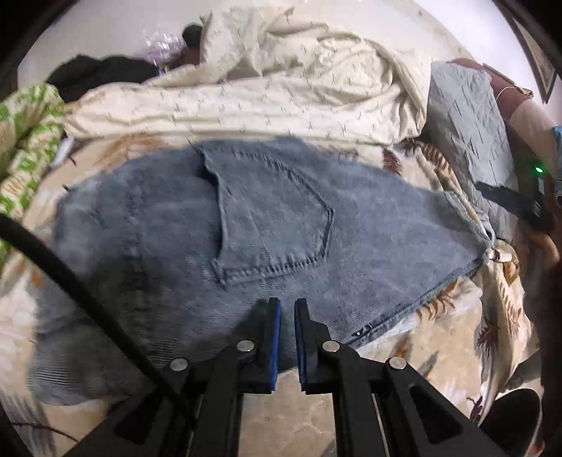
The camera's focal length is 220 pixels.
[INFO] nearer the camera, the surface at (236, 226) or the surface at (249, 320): the surface at (249, 320)
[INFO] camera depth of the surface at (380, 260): 20.0 centimeters
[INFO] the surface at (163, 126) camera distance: 25.5 centimeters
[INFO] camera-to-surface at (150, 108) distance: 25.0 centimeters
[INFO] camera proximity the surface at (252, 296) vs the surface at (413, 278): the surface at (252, 296)
